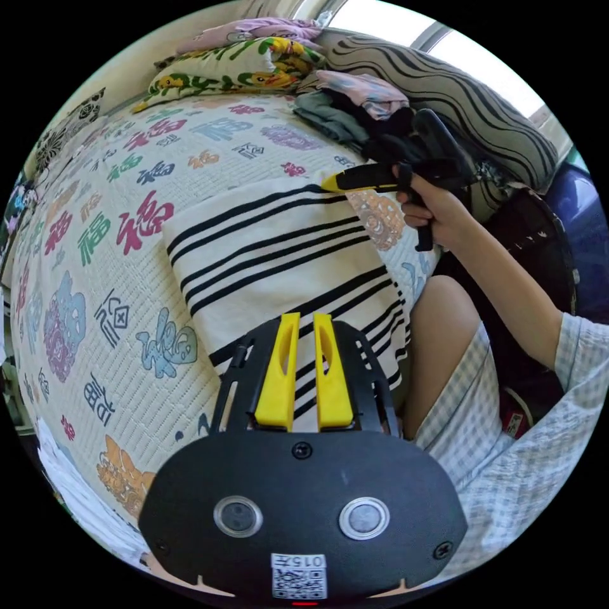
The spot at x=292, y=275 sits 8.4 inches from the camera.
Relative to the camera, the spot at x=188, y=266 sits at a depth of 6.9 inches.
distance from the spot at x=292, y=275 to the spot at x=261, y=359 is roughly 5.7 inches
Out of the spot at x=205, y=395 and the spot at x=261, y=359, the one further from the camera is the spot at x=205, y=395.
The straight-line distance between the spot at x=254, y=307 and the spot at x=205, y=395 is 4.6 inches.
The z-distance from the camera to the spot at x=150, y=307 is 6.4 inches.
